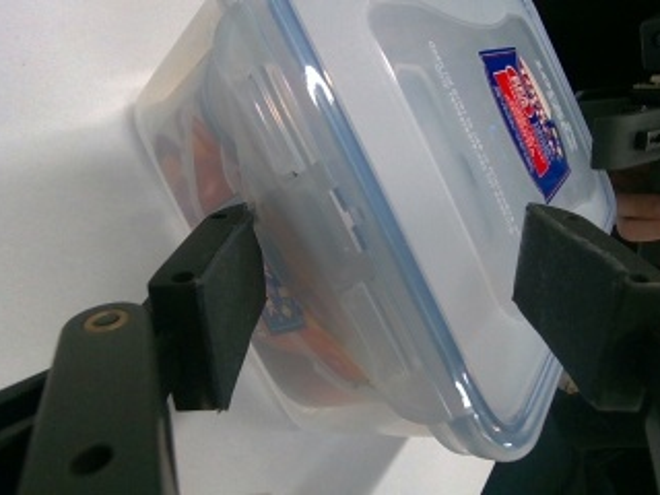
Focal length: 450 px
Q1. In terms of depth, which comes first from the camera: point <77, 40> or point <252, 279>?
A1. Point <252, 279>

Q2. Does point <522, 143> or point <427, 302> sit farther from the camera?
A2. Point <522, 143>

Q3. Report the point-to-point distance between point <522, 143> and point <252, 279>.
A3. 94 mm

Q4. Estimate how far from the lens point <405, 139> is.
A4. 95 mm

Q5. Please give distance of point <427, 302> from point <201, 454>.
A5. 71 mm

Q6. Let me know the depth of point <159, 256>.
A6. 122 mm

